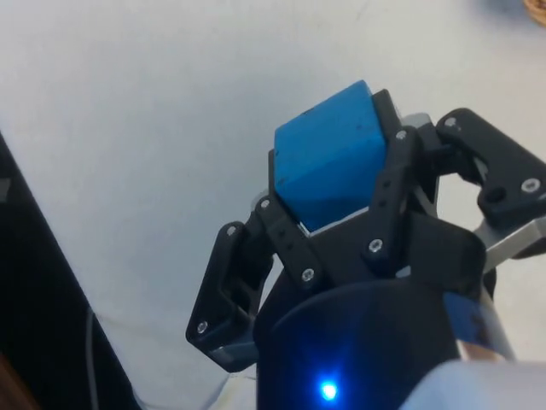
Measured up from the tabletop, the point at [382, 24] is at 0 mm.
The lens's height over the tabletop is 369 mm.
